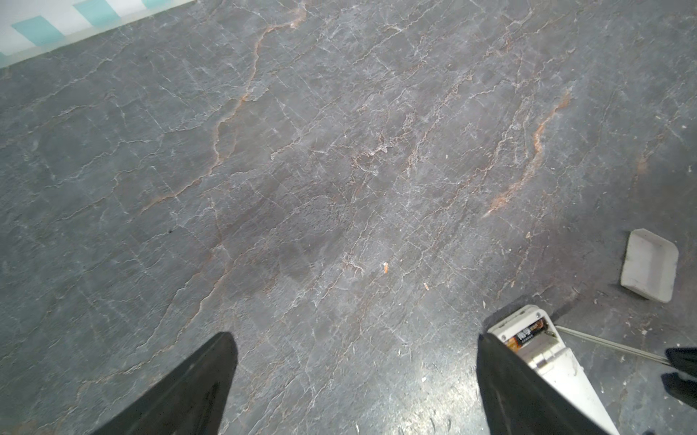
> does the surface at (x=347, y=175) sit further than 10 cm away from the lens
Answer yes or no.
Yes.
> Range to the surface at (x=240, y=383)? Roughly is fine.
~20 cm.
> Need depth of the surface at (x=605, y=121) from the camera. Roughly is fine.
~27 cm.
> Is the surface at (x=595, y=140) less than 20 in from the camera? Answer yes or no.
Yes.
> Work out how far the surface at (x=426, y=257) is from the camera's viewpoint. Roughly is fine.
~22 cm.
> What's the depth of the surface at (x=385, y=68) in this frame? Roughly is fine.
~26 cm.
